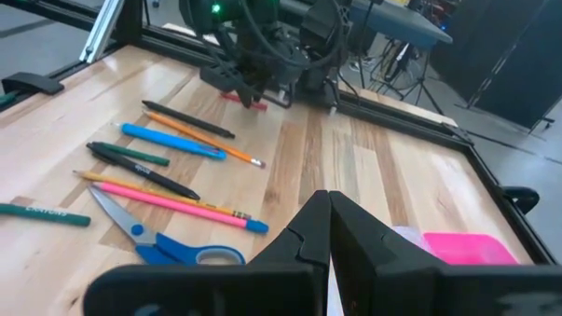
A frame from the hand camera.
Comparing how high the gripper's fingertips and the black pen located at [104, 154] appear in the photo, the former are lower.
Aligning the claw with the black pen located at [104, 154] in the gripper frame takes 22.9 centimeters left and 6.8 centimeters down.
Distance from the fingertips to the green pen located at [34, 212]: 29.0 centimeters.
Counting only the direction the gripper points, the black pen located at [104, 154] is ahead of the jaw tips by 21.8 centimeters.
